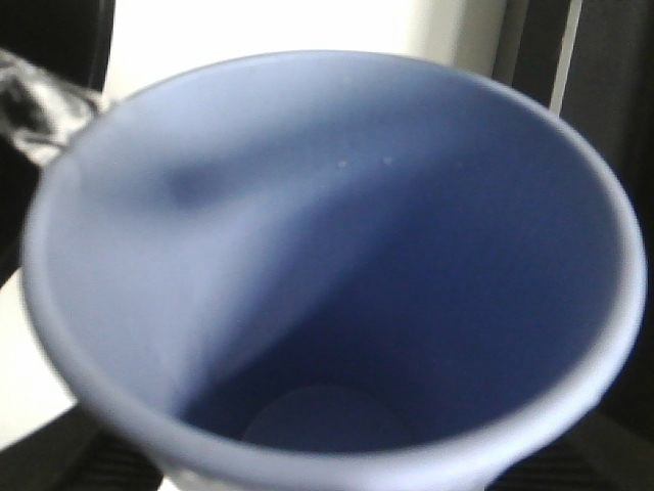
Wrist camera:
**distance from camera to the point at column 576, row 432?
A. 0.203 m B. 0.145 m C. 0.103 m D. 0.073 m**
D. 0.073 m

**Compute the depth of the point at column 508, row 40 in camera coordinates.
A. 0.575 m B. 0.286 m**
B. 0.286 m

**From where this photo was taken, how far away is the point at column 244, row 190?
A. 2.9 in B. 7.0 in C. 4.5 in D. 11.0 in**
C. 4.5 in

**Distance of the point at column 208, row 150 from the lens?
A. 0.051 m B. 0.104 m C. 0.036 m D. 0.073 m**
B. 0.104 m

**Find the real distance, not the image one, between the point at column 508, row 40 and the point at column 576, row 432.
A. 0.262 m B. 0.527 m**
A. 0.262 m

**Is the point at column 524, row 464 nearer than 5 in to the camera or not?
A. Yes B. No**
A. Yes

